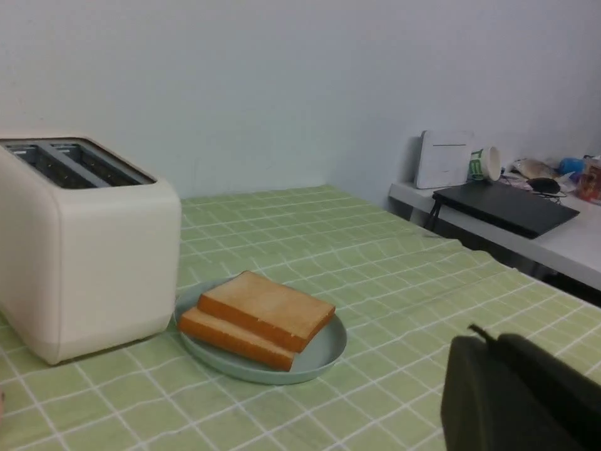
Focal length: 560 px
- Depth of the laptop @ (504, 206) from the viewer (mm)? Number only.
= 1350
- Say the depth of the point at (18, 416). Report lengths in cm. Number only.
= 41.7
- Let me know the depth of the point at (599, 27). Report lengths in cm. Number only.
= 187.3
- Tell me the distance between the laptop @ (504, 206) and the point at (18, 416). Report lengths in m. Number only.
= 1.174
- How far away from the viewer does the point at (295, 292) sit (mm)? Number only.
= 642
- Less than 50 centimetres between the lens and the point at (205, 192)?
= nope
